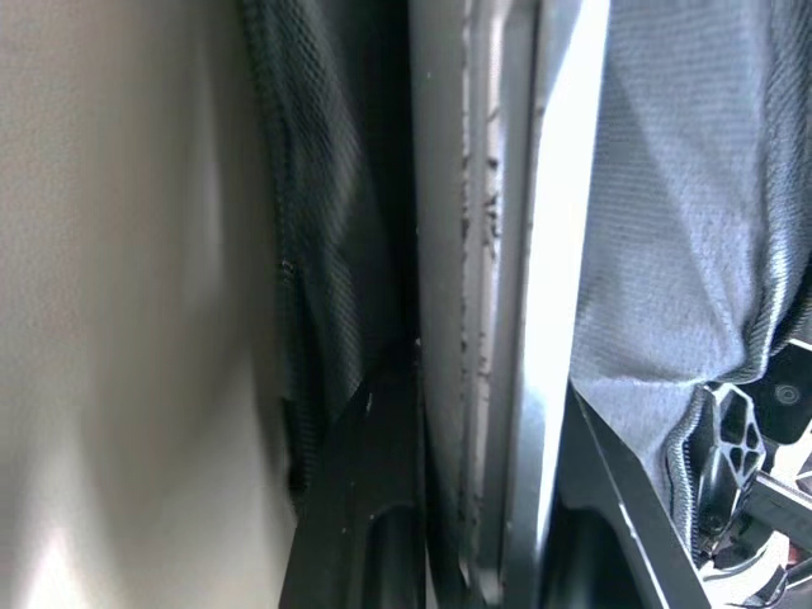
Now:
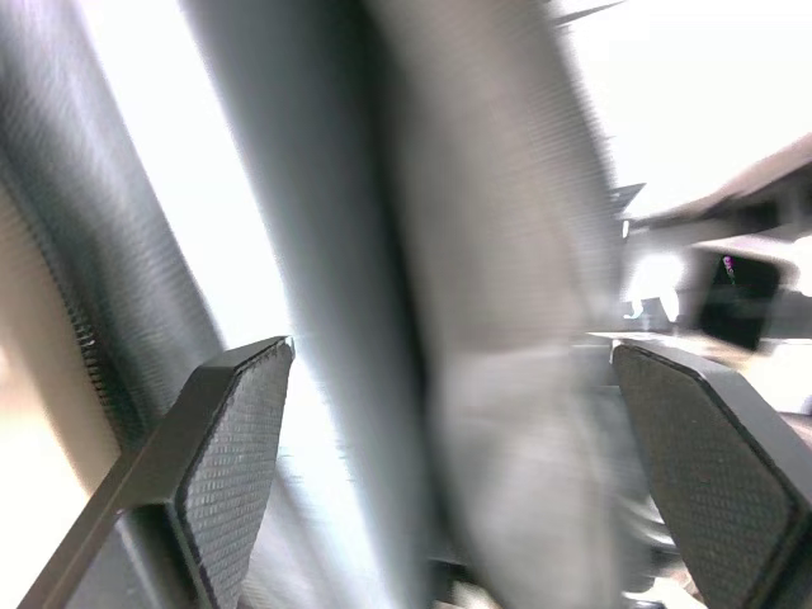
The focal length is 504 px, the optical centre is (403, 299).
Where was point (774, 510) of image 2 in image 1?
on the gripper
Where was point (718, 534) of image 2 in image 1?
on the gripper
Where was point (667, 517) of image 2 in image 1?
on the gripper
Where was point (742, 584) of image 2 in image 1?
on the gripper
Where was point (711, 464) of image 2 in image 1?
on the gripper
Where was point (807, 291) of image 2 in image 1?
out of view
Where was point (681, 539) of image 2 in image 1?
on the gripper
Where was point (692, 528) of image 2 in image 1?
on the gripper
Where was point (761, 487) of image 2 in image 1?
on the gripper
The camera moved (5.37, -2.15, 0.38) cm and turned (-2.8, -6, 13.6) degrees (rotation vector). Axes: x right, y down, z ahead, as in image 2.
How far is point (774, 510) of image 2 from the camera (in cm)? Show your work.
In image 1: it moves with the camera, so can't triangulate
Depth ≈ 6.2 cm
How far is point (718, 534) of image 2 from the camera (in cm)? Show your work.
In image 1: it moves with the camera, so can't triangulate
Depth ≈ 7.1 cm
